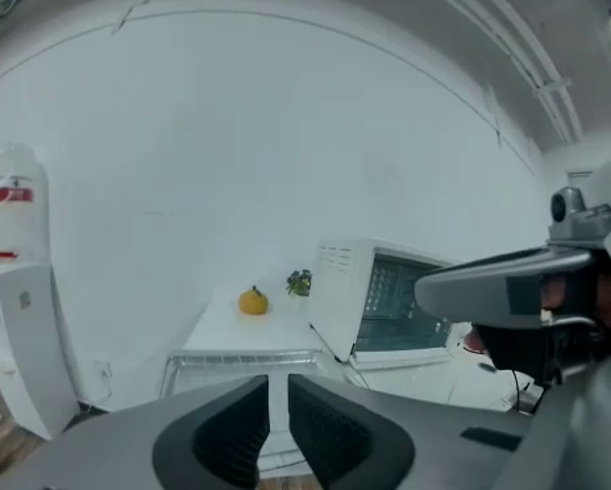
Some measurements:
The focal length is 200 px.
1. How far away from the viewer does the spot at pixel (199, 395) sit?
About 6.2 cm from the camera.
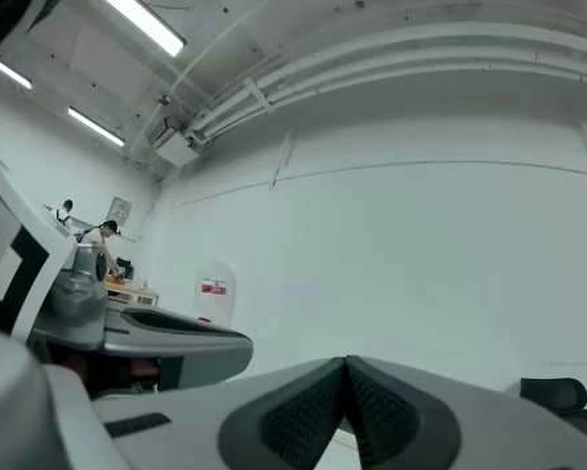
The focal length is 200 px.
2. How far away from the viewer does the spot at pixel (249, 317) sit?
About 143.4 cm from the camera.
